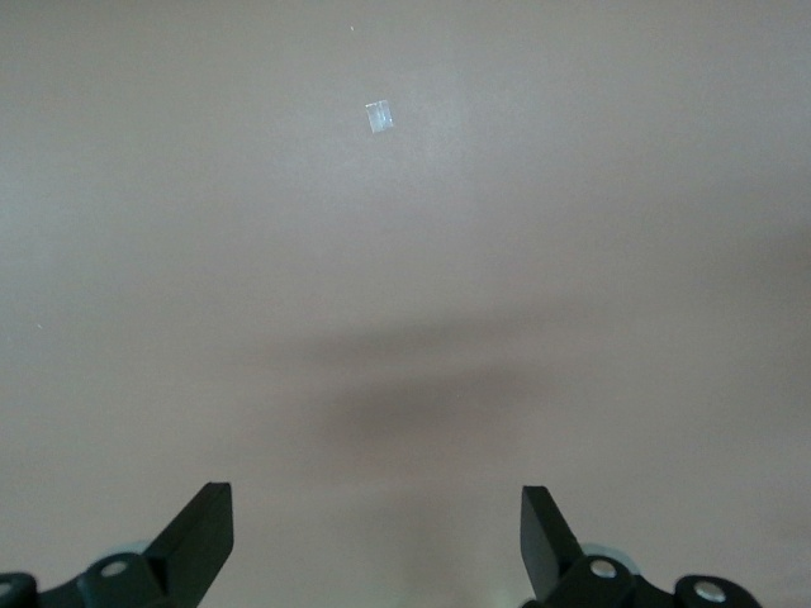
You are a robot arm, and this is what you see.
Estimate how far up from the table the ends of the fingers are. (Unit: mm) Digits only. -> 415
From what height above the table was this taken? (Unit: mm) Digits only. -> 563
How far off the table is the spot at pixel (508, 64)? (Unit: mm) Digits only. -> 0
